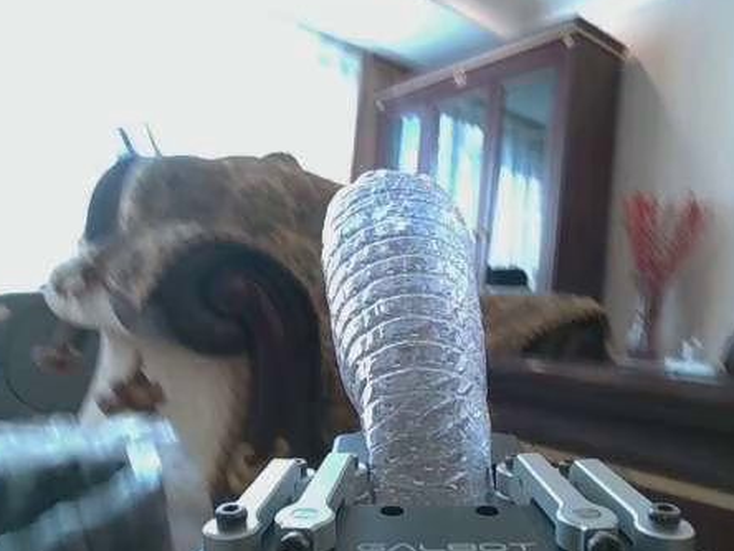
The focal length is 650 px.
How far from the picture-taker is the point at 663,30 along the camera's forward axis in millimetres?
3069

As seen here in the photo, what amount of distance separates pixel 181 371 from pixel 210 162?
0.773m

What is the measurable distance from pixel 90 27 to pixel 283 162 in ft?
6.779

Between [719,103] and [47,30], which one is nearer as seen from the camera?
[719,103]

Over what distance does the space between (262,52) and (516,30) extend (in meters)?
1.501

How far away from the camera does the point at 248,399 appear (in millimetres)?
1118

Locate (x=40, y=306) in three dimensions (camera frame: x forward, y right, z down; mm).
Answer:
(2386, -1183, 115)

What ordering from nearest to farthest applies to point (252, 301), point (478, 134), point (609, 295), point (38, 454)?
point (38, 454)
point (252, 301)
point (609, 295)
point (478, 134)

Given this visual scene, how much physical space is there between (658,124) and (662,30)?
1.550 ft

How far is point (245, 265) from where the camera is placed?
3.577 ft

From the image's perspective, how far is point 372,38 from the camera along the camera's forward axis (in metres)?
4.031

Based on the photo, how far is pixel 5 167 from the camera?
3.110 metres

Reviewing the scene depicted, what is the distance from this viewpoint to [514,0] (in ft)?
12.173

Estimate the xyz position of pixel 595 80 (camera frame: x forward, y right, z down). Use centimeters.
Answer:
(306.6, 109.2, -92.9)

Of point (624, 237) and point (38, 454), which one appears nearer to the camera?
point (38, 454)

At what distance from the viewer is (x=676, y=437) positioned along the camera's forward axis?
0.596m

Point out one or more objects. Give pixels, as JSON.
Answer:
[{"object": "silvery trash", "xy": [409, 330]}]

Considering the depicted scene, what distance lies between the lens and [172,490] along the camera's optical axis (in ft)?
1.145
